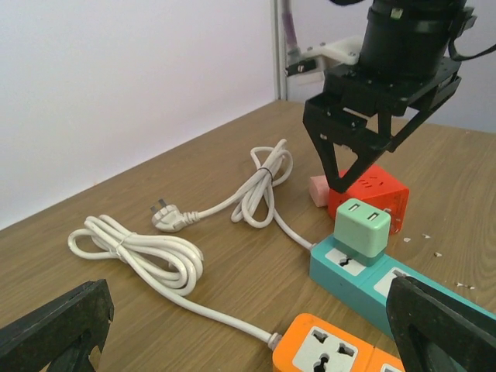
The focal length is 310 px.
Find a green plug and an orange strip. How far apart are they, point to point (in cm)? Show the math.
Green plug: pixel (361, 229), depth ≈ 24.6 cm
Orange strip: pixel (328, 353), depth ≈ 20.2 cm
Difference across the image ≈ 8.6 cm
Depth difference = 24.6 - 20.2 = 4.4 cm
Straight-line distance = √(difference across the image² + depth difference²) = √(8.6² + 4.4²) = 9.7 cm
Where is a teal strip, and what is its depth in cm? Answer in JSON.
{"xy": [325, 270], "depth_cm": 26.9}
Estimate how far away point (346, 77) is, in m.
0.218
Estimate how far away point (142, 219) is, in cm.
40.1
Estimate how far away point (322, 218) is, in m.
0.367
